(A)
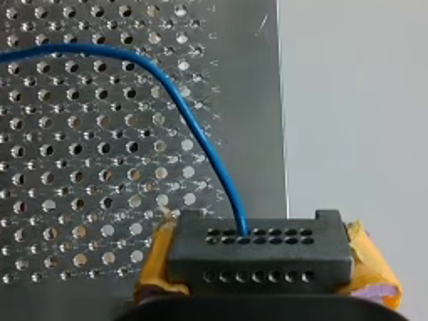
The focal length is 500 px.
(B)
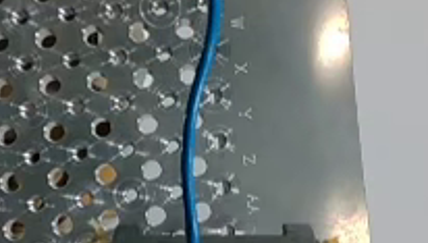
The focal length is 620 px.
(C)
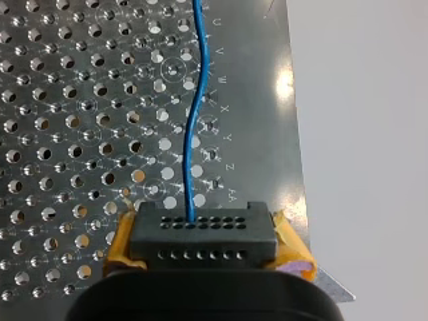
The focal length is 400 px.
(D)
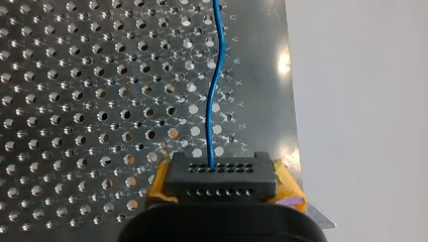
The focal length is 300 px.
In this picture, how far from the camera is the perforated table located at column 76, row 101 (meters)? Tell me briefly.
0.269 m from the camera.
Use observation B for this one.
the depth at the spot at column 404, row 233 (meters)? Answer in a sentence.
It's about 0.284 m away.
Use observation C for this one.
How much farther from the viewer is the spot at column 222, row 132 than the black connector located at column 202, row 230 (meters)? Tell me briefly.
Roughly 0.162 m.
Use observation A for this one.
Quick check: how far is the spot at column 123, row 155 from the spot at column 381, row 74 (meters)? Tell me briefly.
Straight line: 0.206 m.
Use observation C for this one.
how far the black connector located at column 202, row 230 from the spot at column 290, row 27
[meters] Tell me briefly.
0.217 m
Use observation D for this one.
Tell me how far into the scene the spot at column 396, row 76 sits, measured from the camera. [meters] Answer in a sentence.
That's 0.291 m.
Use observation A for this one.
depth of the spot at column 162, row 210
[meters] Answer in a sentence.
The camera is 0.374 m from the spot at column 162, row 210.
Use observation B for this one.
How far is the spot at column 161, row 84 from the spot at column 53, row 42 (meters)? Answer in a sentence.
They're about 0.050 m apart.
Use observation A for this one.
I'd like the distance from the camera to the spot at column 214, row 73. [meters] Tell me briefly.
0.379 m from the camera.
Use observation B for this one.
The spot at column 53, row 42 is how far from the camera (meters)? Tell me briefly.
0.274 m or so.
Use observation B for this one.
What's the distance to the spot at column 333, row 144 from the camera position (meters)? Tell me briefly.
Somewhere near 0.276 m.
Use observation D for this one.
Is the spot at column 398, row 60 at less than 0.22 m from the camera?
no
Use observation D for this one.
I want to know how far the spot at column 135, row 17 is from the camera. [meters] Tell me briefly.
0.274 m, roughly.
